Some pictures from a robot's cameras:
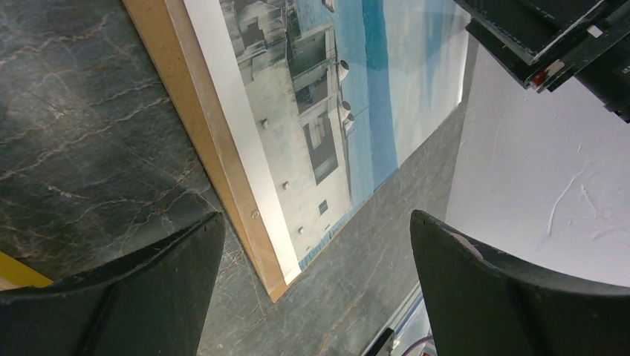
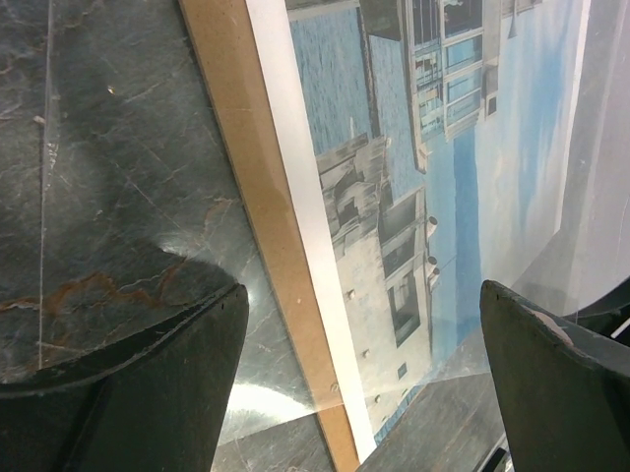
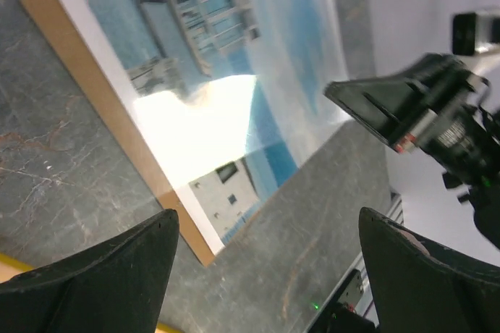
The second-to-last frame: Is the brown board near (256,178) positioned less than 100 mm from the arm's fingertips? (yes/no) Yes.
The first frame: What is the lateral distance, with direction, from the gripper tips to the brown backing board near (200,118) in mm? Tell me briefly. Around 47 mm left.
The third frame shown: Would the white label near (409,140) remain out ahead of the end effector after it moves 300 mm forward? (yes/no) No.
